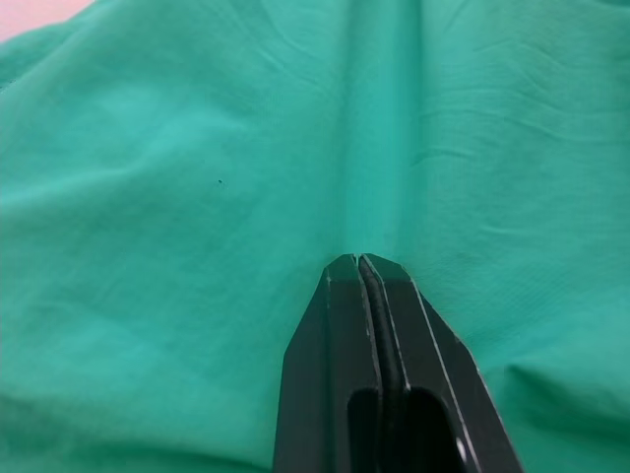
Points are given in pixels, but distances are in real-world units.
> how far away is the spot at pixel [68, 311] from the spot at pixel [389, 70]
95 millimeters
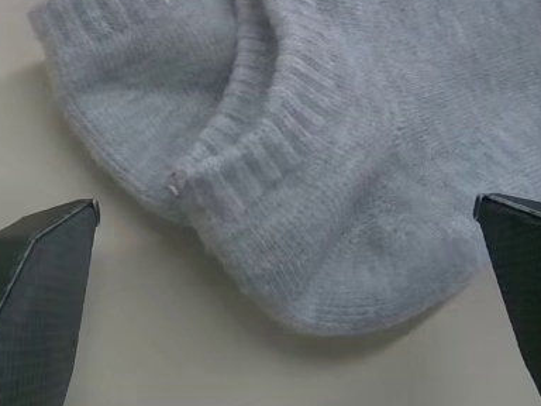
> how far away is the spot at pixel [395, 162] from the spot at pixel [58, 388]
75 millimeters
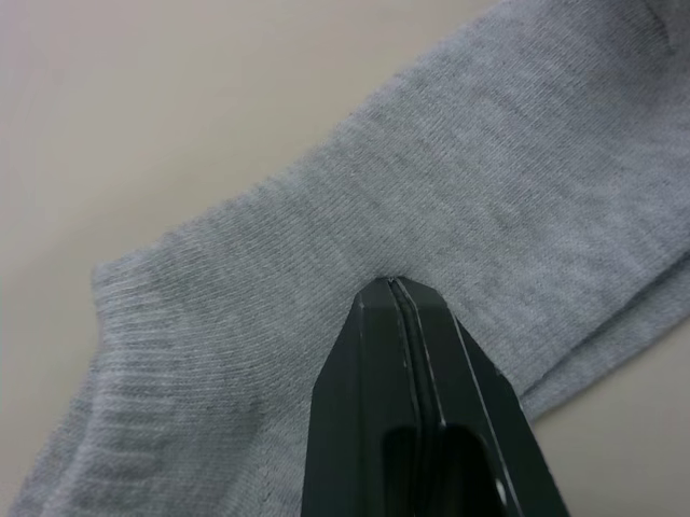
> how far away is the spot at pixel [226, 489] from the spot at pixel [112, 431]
24 millimeters
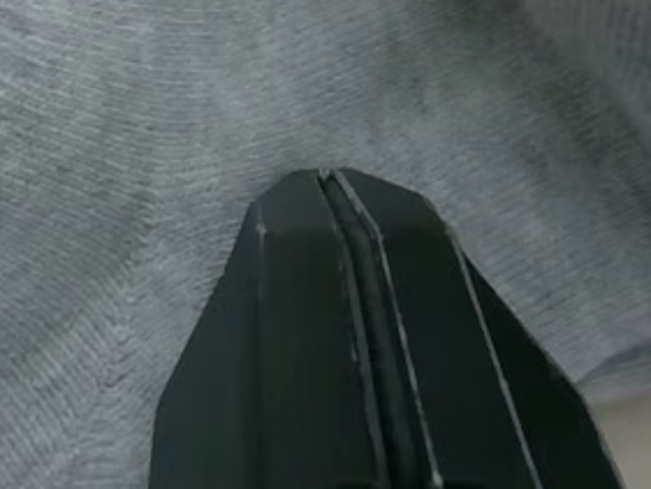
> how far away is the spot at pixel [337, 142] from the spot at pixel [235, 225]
14 millimeters
